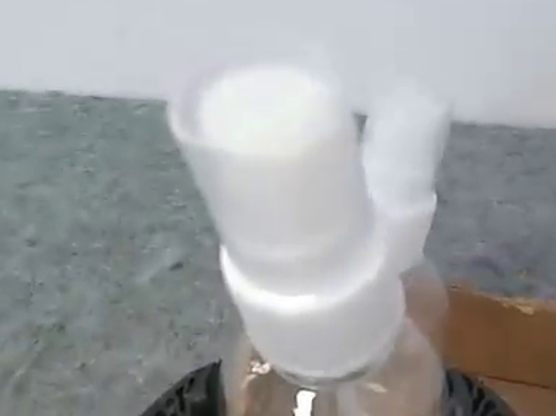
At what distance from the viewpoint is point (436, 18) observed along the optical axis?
31.9 centimetres

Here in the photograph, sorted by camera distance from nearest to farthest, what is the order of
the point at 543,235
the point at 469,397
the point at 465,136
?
the point at 469,397
the point at 543,235
the point at 465,136

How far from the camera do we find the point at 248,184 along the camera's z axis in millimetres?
62

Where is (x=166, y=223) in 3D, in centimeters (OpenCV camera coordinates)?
(-5.3, 0.8, 32.3)

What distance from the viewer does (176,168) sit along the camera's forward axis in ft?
1.145

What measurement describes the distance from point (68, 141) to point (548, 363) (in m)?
0.271

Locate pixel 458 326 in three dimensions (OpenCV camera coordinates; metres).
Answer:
(0.064, 0.043, 0.227)

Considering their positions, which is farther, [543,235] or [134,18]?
[134,18]

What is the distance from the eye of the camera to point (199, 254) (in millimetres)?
307

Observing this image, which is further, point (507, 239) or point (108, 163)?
point (108, 163)

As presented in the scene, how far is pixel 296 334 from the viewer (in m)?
0.080

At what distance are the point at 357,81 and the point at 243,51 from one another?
0.205 feet

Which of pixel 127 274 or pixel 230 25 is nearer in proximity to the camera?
pixel 127 274

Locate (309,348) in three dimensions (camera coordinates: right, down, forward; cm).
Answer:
(0.4, 1.8, 8.3)

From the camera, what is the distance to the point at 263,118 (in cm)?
6.2

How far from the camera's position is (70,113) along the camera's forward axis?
38.9 centimetres

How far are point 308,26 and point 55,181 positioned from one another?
0.492 feet

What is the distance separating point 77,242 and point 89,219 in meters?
0.015

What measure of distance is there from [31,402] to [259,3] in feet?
0.686

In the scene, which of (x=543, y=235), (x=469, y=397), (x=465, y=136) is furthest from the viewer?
(x=465, y=136)

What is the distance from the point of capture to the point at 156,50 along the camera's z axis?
1.218 feet

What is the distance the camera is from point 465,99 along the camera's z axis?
0.347 meters
